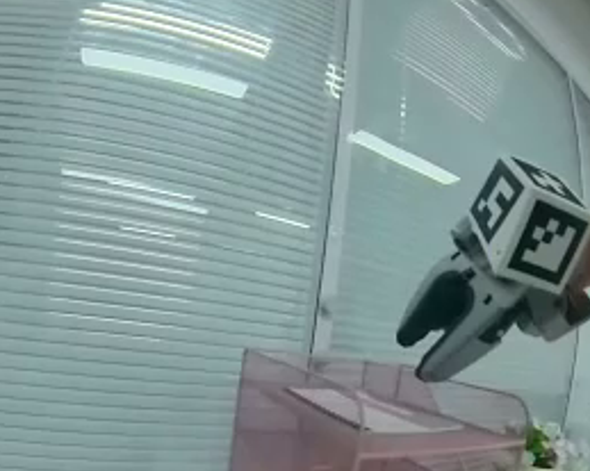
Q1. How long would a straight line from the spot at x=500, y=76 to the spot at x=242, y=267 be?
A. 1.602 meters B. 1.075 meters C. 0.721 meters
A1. B.

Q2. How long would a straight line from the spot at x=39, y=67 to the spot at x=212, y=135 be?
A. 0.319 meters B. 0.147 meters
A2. A.

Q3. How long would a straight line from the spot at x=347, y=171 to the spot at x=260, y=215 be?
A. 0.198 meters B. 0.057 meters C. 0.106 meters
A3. A.

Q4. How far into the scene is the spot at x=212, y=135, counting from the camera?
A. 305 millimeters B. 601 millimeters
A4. B.

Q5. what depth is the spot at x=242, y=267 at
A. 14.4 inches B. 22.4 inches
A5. B.

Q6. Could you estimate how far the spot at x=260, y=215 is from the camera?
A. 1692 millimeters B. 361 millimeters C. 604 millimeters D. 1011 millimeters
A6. C.

